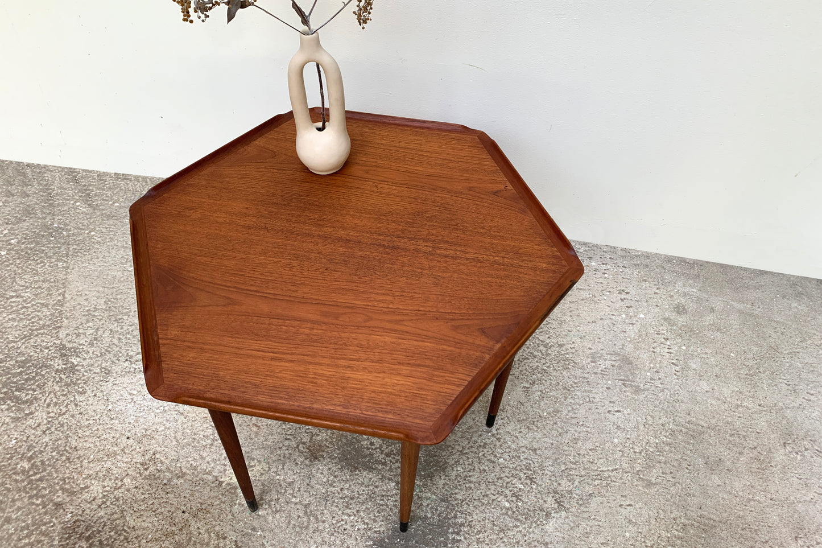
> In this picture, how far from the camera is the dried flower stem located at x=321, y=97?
1319 mm
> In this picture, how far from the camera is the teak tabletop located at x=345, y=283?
1124 mm
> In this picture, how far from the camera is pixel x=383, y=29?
1473 mm
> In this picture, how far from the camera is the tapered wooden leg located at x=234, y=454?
1186 mm
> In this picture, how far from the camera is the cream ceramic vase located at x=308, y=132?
1249 mm
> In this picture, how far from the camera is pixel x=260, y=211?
1229 mm
